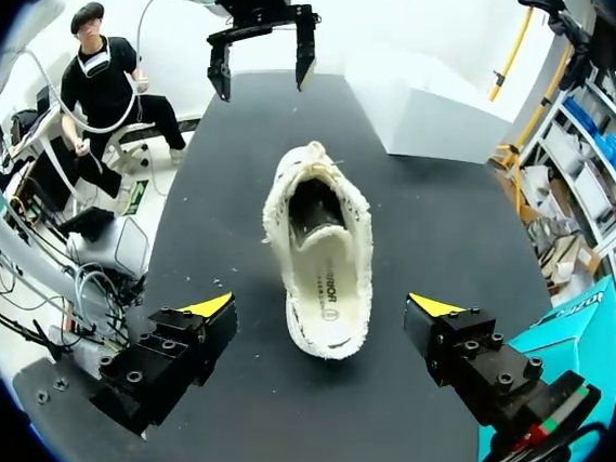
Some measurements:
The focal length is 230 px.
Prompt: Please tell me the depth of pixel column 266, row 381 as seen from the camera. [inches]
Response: 7.5 in or so.

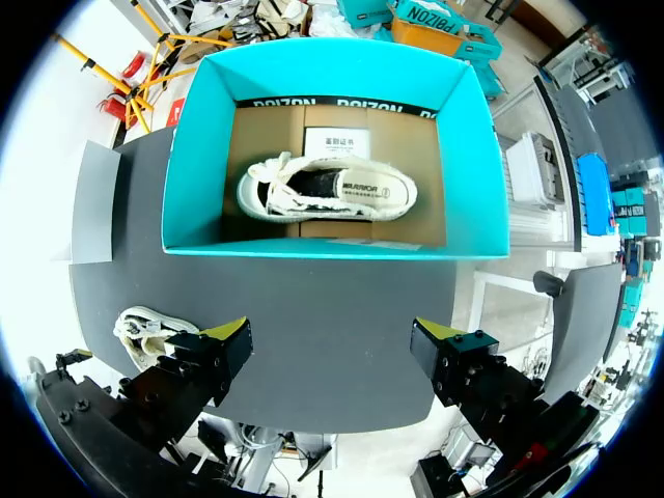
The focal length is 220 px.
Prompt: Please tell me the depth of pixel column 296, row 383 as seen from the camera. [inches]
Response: 13.8 in or so.

